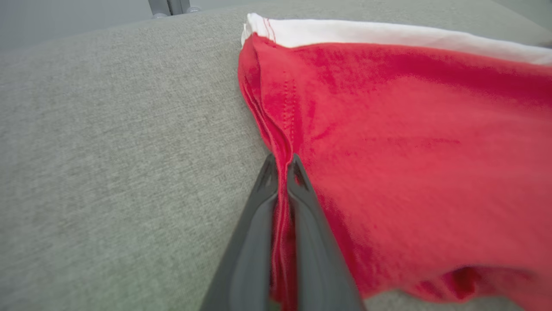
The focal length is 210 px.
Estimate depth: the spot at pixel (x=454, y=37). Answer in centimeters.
around 13.7 centimeters
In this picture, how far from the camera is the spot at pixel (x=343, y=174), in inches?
around 3.7 inches
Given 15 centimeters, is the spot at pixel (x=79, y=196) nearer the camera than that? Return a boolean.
true
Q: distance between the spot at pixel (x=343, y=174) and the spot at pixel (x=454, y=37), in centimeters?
around 13.3 centimeters
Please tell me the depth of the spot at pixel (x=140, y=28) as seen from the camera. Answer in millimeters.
around 159 millimeters
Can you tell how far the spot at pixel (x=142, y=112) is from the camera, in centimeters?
around 10.8 centimeters
